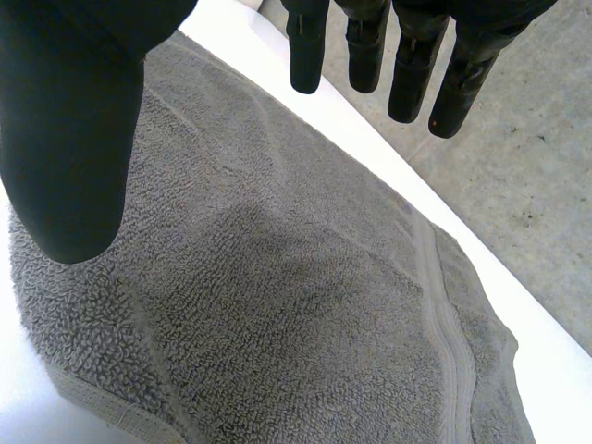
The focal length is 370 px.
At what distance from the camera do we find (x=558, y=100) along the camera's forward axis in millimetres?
521

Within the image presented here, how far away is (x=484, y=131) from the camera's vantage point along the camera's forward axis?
0.588m

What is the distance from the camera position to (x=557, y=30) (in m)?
0.520

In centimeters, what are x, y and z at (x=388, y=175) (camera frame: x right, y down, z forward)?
(15.4, -7.1, 58.9)

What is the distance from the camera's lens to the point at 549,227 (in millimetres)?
531

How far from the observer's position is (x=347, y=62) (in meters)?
0.761

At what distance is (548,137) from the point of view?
0.529 meters

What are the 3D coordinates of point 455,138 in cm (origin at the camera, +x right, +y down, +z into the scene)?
(27.7, -13.8, 61.8)

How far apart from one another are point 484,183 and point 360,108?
0.283 meters

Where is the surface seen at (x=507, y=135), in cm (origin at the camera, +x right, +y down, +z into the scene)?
(33.6, -13.1, 56.5)

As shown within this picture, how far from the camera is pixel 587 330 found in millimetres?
504

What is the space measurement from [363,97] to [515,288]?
1.444ft

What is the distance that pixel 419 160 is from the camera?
0.660 m

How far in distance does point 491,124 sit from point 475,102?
46 mm

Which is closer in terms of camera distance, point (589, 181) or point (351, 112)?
point (589, 181)

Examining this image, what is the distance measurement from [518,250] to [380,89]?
14.96 inches

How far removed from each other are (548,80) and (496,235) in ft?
0.789

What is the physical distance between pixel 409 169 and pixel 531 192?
19.3 cm

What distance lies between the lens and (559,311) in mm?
525

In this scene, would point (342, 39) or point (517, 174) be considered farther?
point (342, 39)
